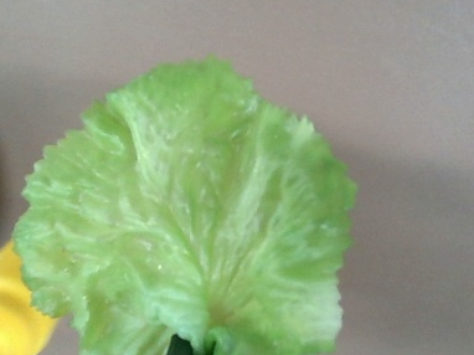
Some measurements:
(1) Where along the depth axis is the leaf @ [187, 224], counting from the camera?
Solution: about 14.5 centimeters
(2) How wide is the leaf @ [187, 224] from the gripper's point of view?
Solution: about 11.0 centimeters
